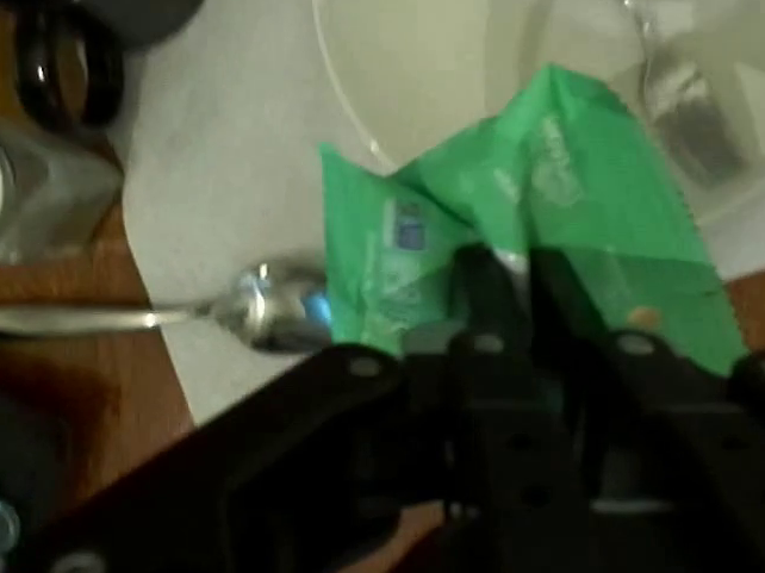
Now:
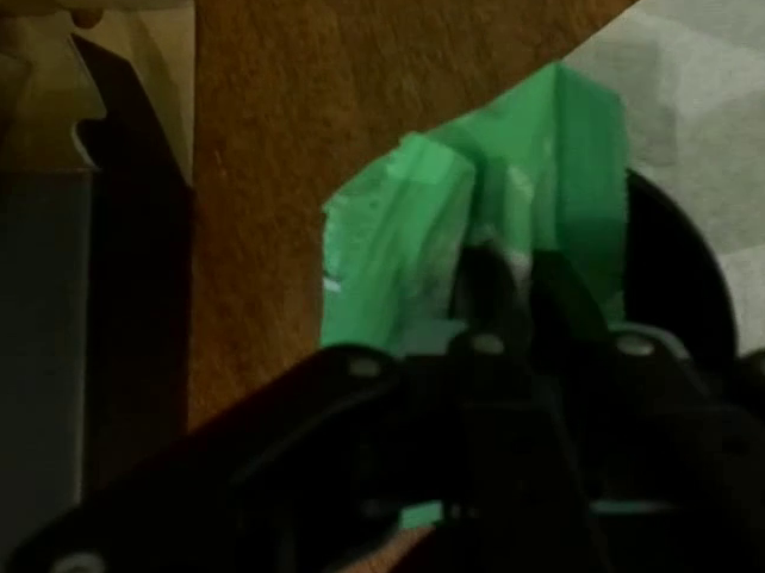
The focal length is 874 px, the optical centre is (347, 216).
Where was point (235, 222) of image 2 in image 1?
out of view
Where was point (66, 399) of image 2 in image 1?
out of view
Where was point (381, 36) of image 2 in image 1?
out of view
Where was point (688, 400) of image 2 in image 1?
on the gripper
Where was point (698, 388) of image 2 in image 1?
on the gripper
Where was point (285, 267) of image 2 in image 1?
out of view
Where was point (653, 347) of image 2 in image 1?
on the gripper
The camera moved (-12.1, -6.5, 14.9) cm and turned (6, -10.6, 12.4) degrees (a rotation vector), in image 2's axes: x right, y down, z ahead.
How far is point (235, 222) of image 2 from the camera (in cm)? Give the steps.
Same point in image 1: out of view, so can't triangulate
Estimated depth ≈ 29.5 cm
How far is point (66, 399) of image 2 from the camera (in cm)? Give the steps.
Same point in image 1: out of view, so can't triangulate
Estimated depth ≈ 23.3 cm
